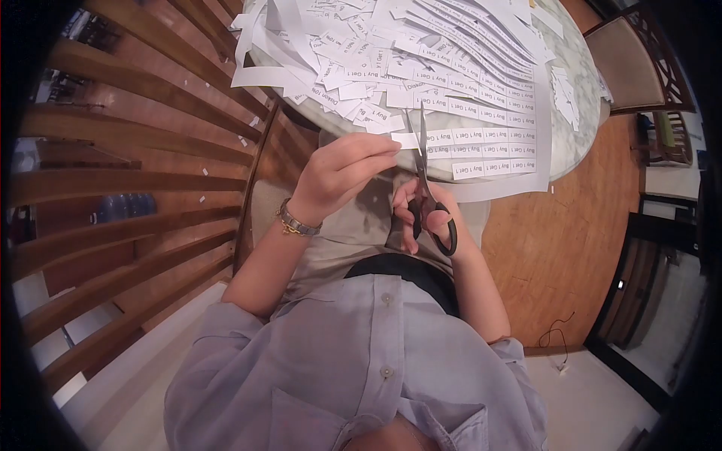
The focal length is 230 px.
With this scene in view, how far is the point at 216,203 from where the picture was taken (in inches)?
42.29

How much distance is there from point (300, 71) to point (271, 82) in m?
0.038

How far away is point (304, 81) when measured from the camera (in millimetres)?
217

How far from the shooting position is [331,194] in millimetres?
189

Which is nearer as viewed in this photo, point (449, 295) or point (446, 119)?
point (446, 119)

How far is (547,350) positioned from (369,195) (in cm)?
168.0

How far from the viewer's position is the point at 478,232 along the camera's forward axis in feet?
1.192

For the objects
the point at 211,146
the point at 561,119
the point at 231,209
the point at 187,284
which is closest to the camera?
the point at 561,119

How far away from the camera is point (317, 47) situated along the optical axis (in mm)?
207

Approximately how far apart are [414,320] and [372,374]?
0.076 m

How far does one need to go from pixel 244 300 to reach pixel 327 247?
0.475 ft

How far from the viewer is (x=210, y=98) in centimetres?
91.6

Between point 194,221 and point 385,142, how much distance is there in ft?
2.205

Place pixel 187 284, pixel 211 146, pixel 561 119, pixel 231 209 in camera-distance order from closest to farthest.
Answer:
pixel 561 119 < pixel 211 146 < pixel 187 284 < pixel 231 209

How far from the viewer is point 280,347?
6.72 inches

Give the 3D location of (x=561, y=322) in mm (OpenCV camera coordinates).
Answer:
(1390, 694, 1048)

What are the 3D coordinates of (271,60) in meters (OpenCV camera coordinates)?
(-0.111, -0.198, 0.214)

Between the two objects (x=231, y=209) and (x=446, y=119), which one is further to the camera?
(x=231, y=209)

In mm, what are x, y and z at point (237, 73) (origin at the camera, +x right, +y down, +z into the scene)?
(-168, -201, 229)

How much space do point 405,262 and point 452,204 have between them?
0.411 ft

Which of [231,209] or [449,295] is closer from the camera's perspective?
[449,295]

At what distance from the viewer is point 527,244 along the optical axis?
39.08 inches

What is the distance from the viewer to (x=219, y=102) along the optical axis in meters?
0.934
